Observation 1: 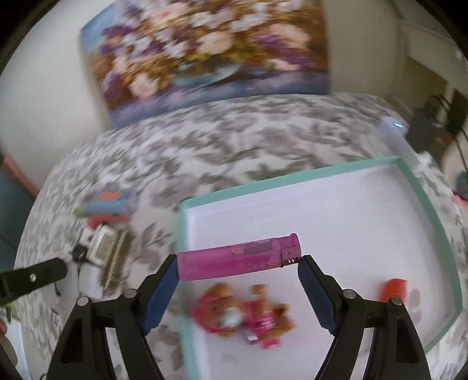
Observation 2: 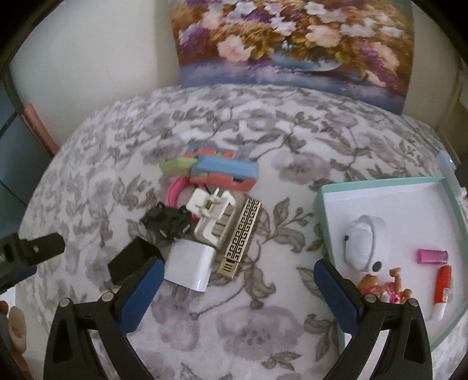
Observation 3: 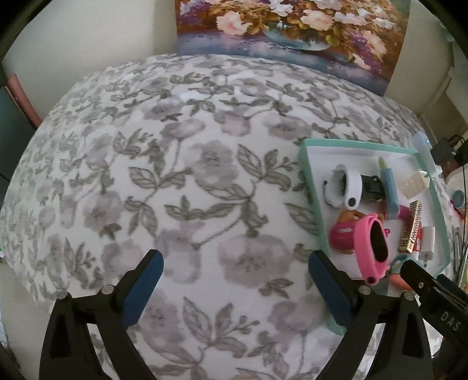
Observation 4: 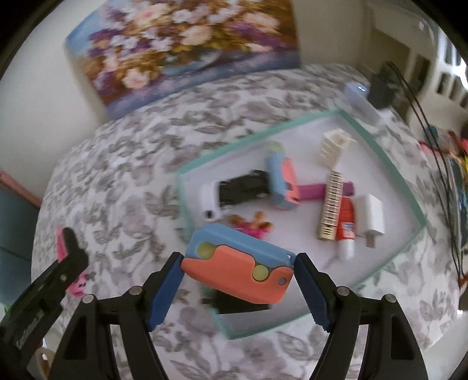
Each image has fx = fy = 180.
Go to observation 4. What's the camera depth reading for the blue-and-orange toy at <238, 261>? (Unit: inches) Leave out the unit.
4.1
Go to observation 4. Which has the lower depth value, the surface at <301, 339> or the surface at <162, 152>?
surface at <301, 339>
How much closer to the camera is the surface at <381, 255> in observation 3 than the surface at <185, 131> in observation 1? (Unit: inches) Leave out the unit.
8.0
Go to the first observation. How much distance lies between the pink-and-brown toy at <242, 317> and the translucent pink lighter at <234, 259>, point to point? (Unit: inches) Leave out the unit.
2.1
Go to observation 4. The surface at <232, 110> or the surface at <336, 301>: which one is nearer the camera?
surface at <336, 301>
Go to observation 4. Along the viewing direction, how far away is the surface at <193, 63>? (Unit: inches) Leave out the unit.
13.4
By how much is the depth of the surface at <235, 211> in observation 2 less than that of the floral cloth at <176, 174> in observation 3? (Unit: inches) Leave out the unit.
1.3
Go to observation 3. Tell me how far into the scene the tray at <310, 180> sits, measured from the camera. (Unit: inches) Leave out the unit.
7.7
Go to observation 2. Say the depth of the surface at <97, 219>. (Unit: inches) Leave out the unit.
8.5
